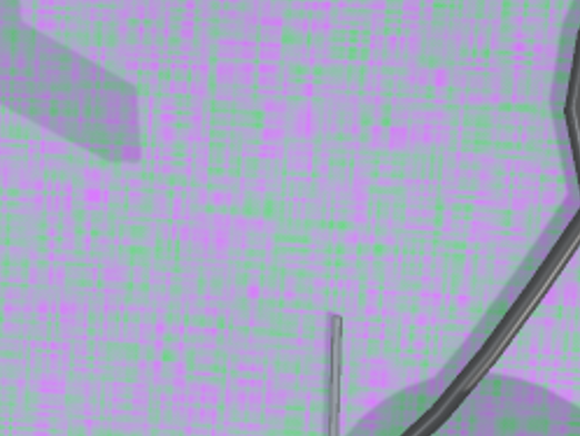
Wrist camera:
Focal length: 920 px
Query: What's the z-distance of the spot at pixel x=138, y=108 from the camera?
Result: It's about 29.6 centimetres away.
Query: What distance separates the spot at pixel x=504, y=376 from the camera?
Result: The depth is 29.1 centimetres.
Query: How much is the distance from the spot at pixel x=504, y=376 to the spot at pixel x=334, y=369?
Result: Approximately 5.5 centimetres.
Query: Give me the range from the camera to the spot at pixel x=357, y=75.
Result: It's 29.1 centimetres away.
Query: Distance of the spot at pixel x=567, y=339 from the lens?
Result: It's 28.9 centimetres away.
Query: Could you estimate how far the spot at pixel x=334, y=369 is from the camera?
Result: 29.1 centimetres, roughly.
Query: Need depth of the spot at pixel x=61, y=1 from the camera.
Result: 29.6 centimetres or so.
